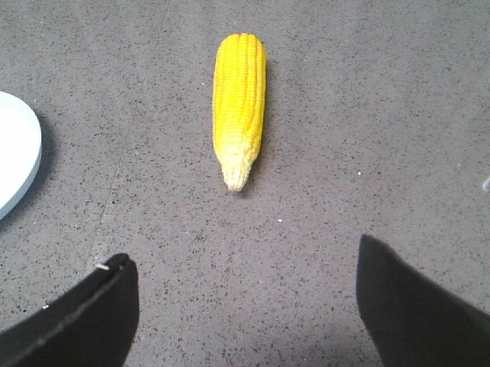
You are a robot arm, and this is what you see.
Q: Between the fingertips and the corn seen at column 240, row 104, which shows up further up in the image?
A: the corn seen at column 240, row 104
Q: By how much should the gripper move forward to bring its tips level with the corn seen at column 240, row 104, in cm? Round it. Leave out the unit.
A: 23
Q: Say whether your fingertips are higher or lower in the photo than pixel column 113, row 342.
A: higher
